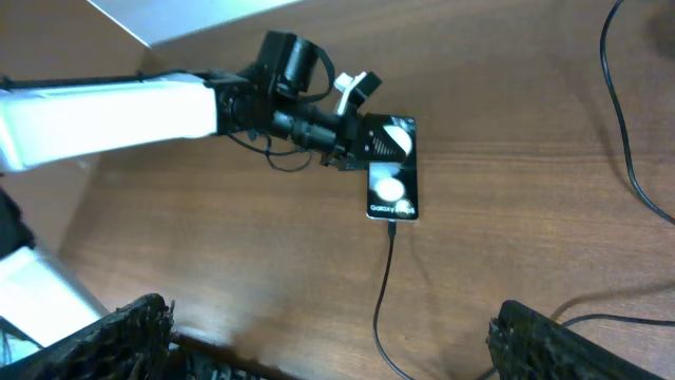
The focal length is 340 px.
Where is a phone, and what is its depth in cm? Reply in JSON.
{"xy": [392, 175], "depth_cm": 48.5}
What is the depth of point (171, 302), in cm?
61.3
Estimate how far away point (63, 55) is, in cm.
87.8
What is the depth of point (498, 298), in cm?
39.0
